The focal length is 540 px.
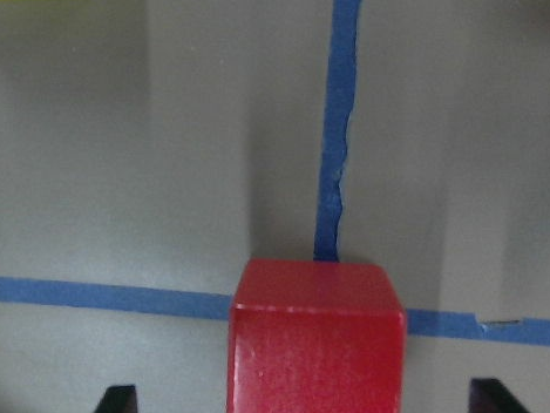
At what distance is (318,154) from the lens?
190mm

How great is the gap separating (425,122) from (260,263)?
0.245ft

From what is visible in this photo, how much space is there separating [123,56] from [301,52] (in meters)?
0.062

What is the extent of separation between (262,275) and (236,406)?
0.041 m

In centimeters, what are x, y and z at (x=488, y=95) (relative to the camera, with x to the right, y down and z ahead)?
(7.2, -3.7, 18.3)

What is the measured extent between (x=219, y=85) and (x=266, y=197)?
0.043 m

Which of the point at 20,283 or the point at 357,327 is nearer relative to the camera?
the point at 357,327

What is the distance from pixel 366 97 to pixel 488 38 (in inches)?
1.73

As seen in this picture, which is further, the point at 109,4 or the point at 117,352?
the point at 117,352

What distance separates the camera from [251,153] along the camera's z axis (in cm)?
19.1

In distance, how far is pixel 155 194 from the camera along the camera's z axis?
0.197 m

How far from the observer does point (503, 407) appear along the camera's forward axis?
0.425ft

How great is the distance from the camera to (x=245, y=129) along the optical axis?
0.190 meters

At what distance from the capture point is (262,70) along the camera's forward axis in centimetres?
18.6

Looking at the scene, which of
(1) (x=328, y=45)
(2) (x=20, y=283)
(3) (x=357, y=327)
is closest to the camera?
(3) (x=357, y=327)

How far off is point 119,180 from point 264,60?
6.8cm

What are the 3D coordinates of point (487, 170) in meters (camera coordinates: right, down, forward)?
(0.073, -0.012, 0.187)

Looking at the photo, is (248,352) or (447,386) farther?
(447,386)

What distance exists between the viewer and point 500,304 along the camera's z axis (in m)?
0.195

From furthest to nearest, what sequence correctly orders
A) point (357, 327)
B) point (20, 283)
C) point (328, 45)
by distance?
1. point (20, 283)
2. point (328, 45)
3. point (357, 327)

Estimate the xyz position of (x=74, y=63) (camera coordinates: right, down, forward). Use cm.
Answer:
(-7.1, -5.1, 19.0)

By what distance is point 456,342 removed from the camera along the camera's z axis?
19.9 centimetres

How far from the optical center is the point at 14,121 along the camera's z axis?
7.68 inches
